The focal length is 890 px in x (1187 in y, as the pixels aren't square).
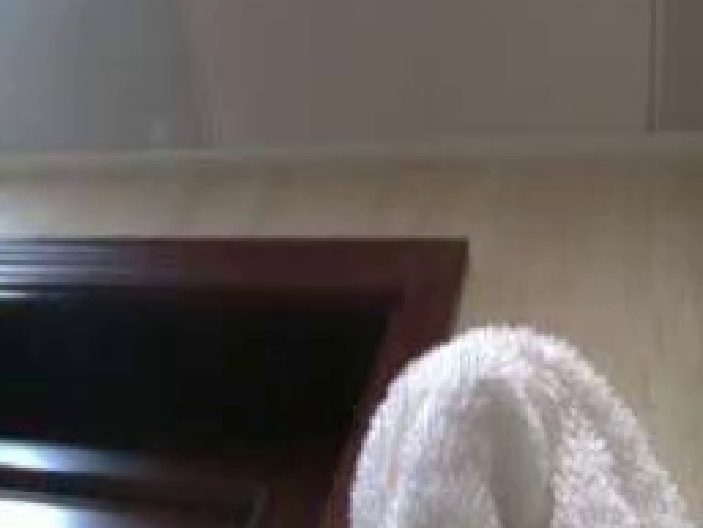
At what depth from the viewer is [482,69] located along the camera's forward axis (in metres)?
1.17

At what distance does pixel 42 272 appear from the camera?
3.641 ft

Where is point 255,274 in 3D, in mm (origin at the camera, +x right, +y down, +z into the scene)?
(-110, 9, 1025)

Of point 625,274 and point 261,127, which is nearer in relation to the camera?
point 625,274

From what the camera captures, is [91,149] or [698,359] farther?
[91,149]

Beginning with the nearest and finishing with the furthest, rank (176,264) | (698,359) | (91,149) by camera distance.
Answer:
(698,359), (176,264), (91,149)

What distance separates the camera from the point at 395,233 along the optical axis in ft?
3.62

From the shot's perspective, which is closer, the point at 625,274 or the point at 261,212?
the point at 625,274

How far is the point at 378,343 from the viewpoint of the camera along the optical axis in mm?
971

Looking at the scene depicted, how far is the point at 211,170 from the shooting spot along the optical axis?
1.31 m

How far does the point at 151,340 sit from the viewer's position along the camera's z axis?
1055 millimetres

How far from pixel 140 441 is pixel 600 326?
1.758ft

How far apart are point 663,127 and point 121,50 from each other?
2.508 ft

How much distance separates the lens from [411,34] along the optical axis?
1179mm

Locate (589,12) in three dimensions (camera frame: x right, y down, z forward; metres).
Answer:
(0.296, -0.236, 1.102)

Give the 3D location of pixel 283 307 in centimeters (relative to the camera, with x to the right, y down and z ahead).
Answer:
(-7.7, 3.6, 100.1)

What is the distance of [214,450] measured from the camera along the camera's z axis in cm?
102.4

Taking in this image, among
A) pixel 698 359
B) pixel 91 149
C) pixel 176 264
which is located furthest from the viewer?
pixel 91 149

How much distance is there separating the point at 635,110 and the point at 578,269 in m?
0.24

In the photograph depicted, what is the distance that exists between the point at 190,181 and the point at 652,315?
2.278 feet

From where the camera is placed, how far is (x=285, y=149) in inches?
50.83

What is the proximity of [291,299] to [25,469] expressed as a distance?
0.35m

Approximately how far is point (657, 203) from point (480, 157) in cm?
25.6
